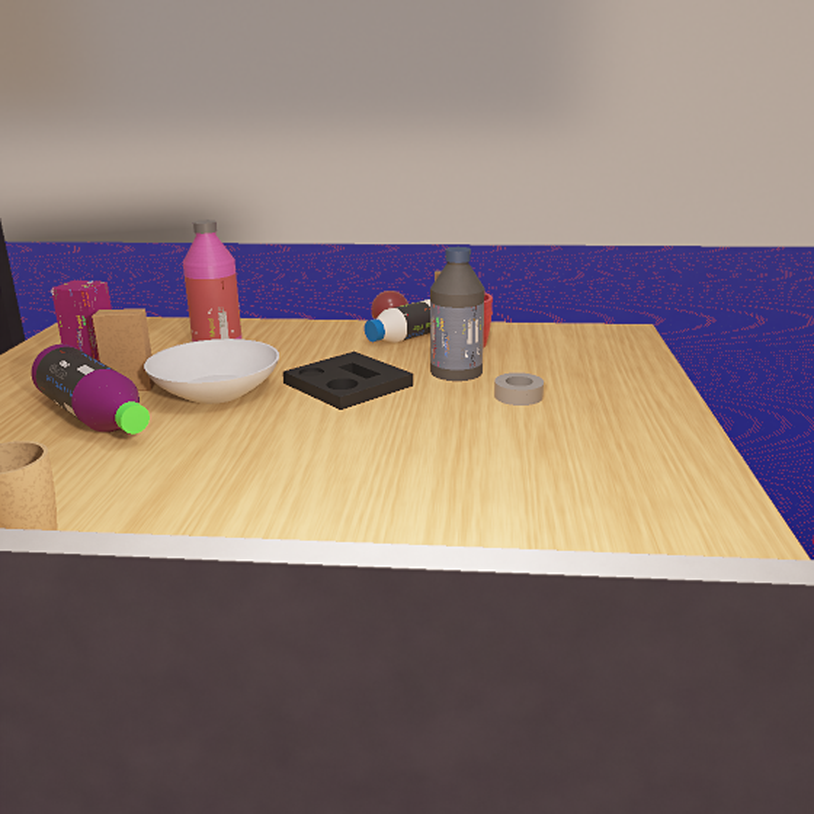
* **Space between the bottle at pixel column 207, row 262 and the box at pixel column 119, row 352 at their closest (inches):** 5
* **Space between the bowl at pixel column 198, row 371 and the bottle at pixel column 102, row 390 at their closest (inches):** 1
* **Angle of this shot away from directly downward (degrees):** 67
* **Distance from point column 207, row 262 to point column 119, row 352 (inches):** 7
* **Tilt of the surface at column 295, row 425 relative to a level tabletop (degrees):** 0
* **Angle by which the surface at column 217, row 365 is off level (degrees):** 39
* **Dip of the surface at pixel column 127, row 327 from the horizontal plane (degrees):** 90
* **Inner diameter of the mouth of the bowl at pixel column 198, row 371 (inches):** 6
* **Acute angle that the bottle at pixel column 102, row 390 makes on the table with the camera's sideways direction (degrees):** 47
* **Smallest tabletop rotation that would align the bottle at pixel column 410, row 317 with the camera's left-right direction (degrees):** 41
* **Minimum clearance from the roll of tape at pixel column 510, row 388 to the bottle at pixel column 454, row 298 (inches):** 2
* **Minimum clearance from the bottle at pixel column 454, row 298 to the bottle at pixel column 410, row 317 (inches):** 4
